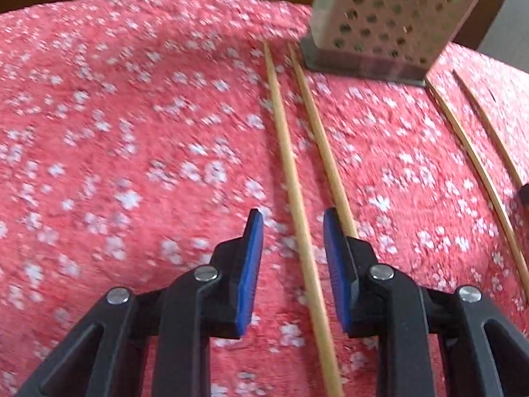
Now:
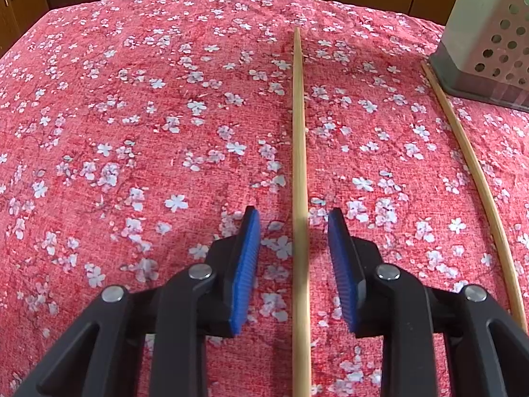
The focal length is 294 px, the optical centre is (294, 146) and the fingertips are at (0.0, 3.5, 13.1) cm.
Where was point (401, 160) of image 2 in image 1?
[240, 129]
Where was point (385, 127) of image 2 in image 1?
[231, 102]
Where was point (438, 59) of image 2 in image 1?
[305, 39]
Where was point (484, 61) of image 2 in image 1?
[343, 36]
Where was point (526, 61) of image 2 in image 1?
[393, 33]
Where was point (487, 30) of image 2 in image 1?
[339, 5]
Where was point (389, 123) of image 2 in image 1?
[236, 99]
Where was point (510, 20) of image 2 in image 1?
out of view
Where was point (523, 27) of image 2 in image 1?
[381, 0]
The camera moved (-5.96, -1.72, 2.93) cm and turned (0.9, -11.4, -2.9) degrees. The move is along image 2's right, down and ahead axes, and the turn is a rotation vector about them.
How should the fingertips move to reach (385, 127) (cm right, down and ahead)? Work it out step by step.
In image 1: (231, 102)
Lens distortion: small
Without the rotation = (231, 102) rotated by (-0.9, 11.4, 2.9) degrees = (293, 106)
Shift in x = 293 - 385 = -92 px
Pixels from centre = 293 - 294 = -1 px
Depth = (focal length * move right - pixels from centre * move ahead) / shift = (294 * (-5.96) - (-1) * 2.93) / (-92) = (-1752.24 - (-2.93)) / (-92) = -1749.31 / (-92) = 19.0 cm
Right of the camera ~ 6.1 cm
Down from the camera ~ -1.3 cm
Offset = (right, down, depth) - fingertips = (6.1, -1.3, 19.0) - (0.0, 3.5, 13.1) = (6.1, -4.8, 5.9) cm
Between the fingers? no
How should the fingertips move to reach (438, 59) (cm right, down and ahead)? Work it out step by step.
In image 1: (305, 39)
Lens distortion: too large to triangulate
Depth ~ 22.8 cm
Right of the camera ~ 12.6 cm
Down from the camera ~ -7.7 cm
Offset = (right, down, depth) - fingertips = (12.6, -7.7, 22.8) - (0.0, 3.5, 13.1) = (12.6, -11.2, 9.7) cm
Between the fingers? no
